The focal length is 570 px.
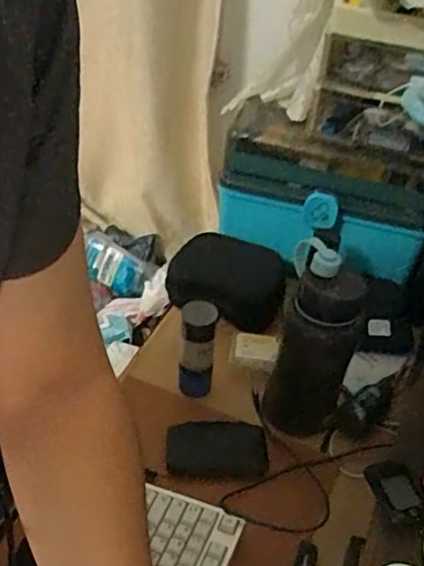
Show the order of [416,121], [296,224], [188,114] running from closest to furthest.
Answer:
[416,121] → [296,224] → [188,114]

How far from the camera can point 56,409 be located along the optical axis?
14.46 inches

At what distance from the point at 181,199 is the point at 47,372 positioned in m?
0.821

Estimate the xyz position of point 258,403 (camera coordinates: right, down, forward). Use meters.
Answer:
(0.063, 0.165, 0.759)

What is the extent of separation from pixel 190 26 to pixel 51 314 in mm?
803

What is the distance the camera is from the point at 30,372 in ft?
1.208

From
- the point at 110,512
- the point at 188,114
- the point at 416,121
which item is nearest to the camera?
the point at 110,512

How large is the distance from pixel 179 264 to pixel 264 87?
29.8cm

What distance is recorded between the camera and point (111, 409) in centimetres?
38.6

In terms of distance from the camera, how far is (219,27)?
1046 mm

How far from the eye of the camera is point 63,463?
1.183 feet

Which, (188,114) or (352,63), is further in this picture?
(188,114)

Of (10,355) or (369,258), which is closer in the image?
(10,355)

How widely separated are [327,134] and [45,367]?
0.601 metres

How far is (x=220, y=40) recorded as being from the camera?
41.39 inches

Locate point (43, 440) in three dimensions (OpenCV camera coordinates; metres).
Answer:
(-0.112, 0.104, 0.364)

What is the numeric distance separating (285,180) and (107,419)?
0.607 metres

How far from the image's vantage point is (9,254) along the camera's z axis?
0.319 meters

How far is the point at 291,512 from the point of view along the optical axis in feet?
2.031

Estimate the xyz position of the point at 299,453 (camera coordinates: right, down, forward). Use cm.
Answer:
(11.1, 21.6, 69.7)

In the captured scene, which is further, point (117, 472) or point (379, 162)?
point (379, 162)

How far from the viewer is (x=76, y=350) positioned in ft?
1.249

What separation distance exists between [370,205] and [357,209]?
0.018 metres
